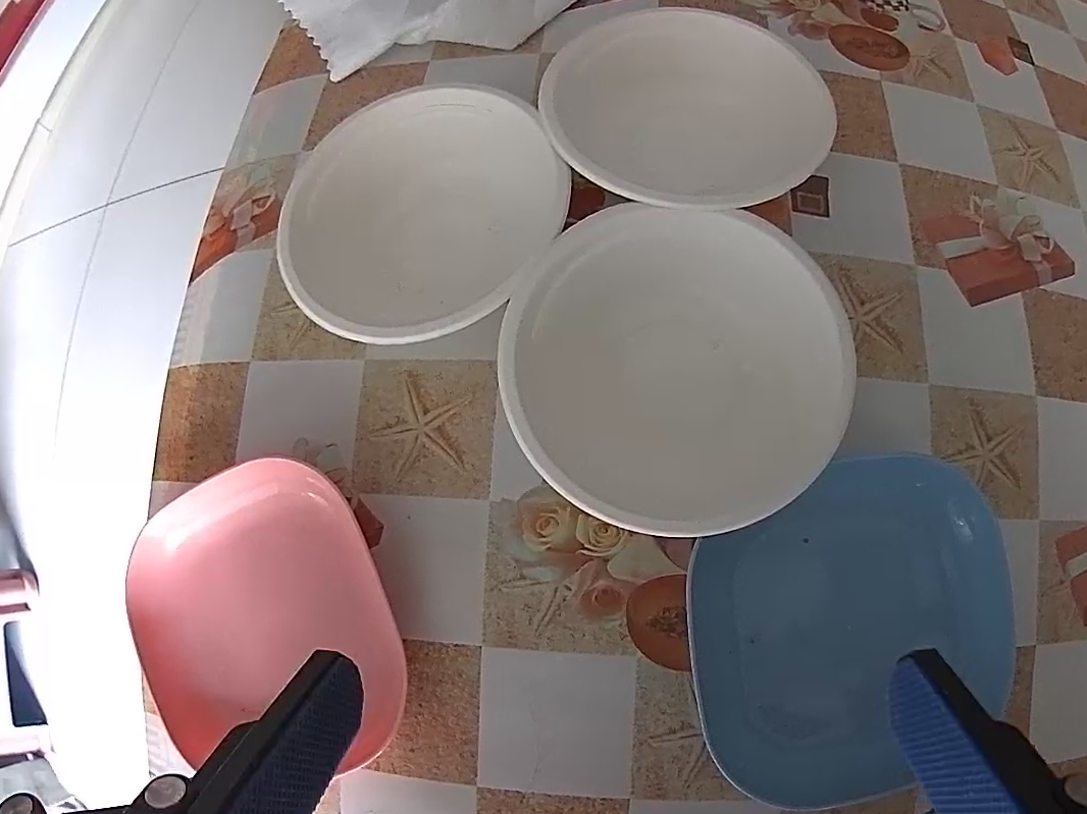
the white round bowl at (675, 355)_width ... 0.127 metres.
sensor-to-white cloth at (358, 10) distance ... 0.272 metres.
